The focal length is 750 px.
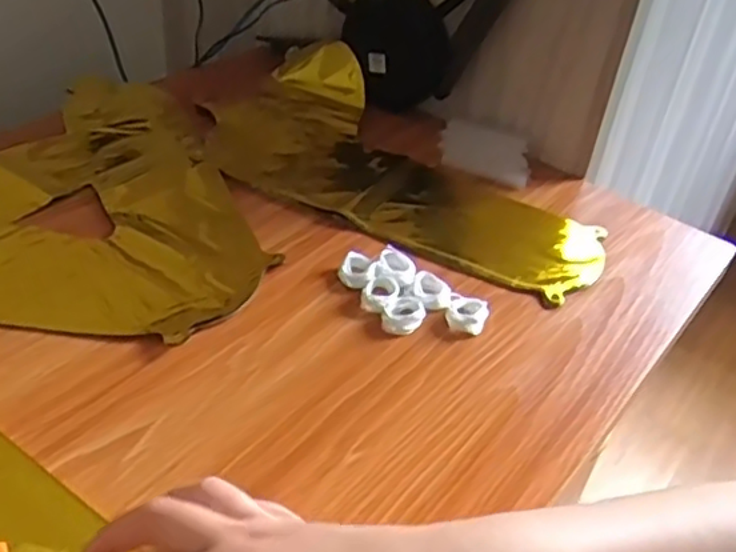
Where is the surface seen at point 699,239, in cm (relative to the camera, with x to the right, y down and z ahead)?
(27.2, -3.0, 61.8)

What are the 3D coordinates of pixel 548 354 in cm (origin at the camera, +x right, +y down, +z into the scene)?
(12.1, 5.2, 50.4)

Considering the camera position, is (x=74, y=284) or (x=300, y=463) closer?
(x=300, y=463)

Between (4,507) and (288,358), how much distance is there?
0.176 m

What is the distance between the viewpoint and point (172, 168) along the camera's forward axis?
0.629 metres

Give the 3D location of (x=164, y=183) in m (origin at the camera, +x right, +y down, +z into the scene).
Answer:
(-0.166, -0.075, 0.613)

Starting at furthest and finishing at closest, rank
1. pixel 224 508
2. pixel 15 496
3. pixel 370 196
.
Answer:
pixel 370 196 > pixel 15 496 > pixel 224 508

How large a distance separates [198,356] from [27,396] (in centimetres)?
9.8

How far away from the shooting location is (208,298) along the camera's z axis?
508mm

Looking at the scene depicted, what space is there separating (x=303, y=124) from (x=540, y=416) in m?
0.395

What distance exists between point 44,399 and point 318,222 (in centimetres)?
24.7

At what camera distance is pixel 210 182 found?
62.2cm

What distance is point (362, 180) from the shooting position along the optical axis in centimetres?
69.4

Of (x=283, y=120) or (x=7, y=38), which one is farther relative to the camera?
(x=7, y=38)

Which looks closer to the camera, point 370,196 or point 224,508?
point 224,508

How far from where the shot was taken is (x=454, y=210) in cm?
66.1

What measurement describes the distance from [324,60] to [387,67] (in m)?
0.073

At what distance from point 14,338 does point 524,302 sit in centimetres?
34.1

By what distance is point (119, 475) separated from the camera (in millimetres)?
395

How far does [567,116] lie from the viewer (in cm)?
68.1

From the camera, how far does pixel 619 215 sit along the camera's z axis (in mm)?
630

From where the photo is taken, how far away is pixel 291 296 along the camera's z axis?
0.519 m

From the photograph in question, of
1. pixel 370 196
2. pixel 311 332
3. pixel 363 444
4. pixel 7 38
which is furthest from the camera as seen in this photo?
pixel 7 38
